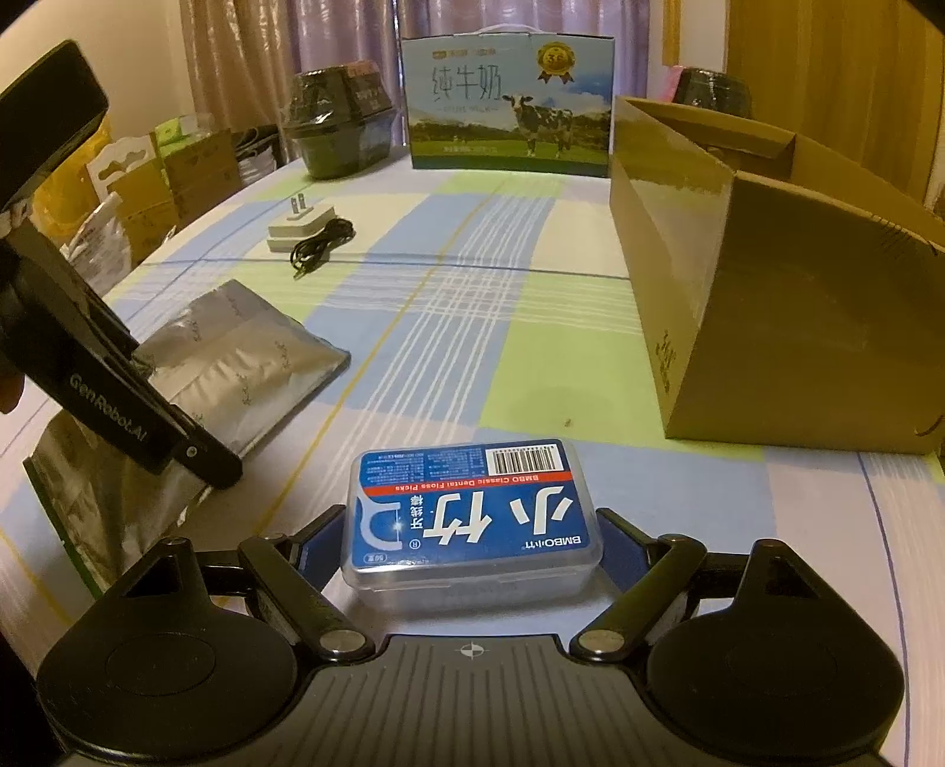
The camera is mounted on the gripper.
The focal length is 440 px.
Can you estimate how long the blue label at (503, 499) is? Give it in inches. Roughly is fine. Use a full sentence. The real-world length of the blue label at (503, 499) comes to approximately 3 in.
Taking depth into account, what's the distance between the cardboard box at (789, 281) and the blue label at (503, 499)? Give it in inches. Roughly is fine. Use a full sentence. Between the cardboard box at (789, 281) and the blue label at (503, 499), the distance is 5 in.
